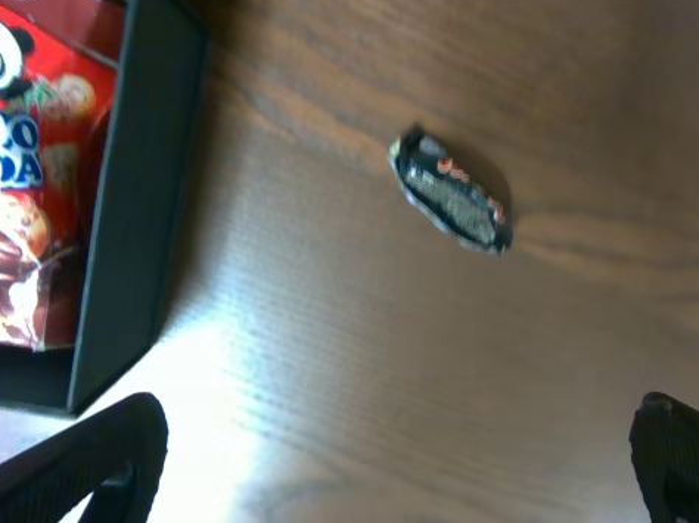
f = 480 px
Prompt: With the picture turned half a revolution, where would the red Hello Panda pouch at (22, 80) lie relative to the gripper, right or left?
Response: right

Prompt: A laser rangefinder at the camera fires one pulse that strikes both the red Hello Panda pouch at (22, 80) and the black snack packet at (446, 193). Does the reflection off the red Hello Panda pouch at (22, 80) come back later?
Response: no

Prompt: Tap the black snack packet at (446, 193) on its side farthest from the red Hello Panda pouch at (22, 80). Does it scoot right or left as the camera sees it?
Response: left

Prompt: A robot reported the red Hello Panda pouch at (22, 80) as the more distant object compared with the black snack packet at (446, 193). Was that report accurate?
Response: no

